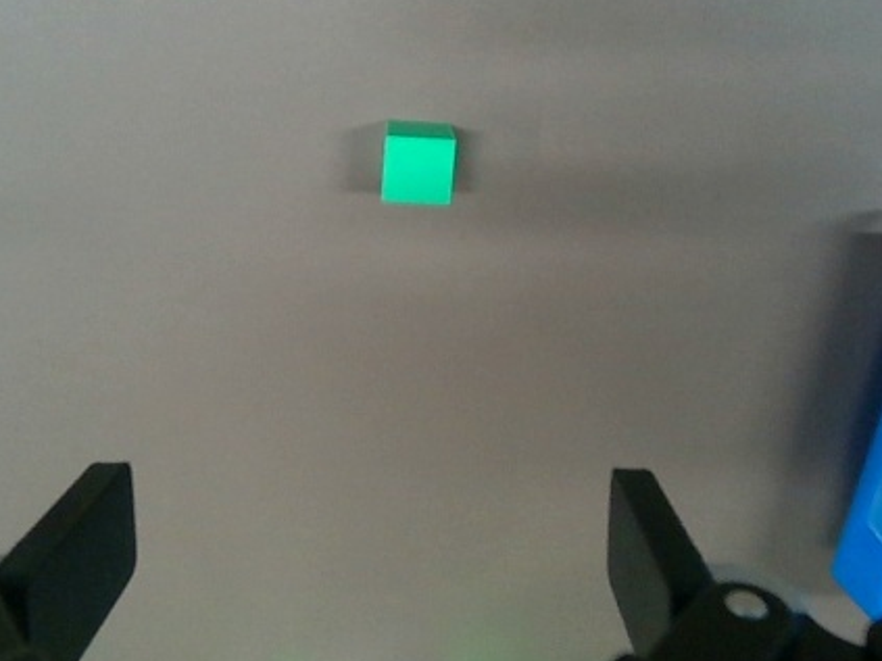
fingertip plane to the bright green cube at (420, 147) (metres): 0.245
